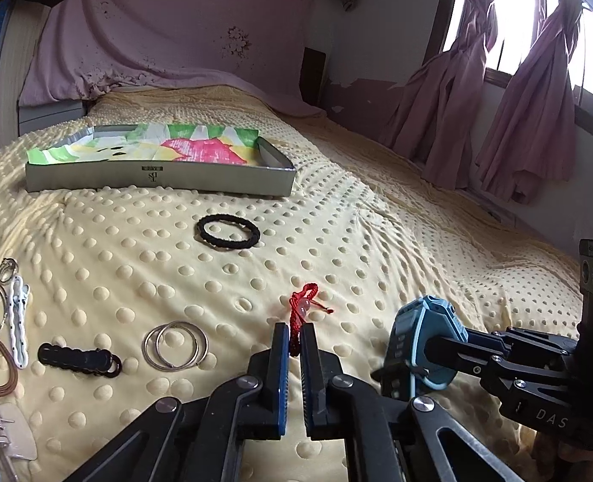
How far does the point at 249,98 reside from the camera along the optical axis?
3.807ft

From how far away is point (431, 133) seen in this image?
0.933 meters

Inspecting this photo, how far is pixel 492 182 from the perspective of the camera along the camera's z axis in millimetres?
704

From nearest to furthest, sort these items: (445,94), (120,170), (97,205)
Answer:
(97,205)
(120,170)
(445,94)

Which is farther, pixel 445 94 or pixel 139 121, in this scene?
pixel 445 94

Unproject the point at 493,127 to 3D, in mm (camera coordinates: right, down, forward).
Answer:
(686, -420, 665)

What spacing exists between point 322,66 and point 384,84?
628 mm

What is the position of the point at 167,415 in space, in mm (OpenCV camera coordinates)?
(-37, 49, 56)

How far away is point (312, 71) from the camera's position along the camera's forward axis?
62.81 inches

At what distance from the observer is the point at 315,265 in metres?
0.209

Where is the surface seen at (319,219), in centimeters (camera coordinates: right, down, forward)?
(2.4, -2.2, 27.8)

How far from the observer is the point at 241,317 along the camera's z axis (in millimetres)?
145

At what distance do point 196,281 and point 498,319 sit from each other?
33.1cm

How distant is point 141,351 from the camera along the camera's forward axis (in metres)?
0.111

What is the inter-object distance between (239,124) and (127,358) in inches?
27.90

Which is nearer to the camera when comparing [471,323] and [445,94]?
[471,323]

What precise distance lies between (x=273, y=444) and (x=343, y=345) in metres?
0.075

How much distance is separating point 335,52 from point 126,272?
2.035 meters

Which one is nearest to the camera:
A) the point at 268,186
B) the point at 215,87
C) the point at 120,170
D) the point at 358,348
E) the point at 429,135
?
the point at 358,348

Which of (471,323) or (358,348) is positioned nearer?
(358,348)

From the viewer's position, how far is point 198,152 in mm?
414

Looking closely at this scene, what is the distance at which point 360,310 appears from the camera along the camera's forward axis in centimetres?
17.9

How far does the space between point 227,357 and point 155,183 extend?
0.700 feet
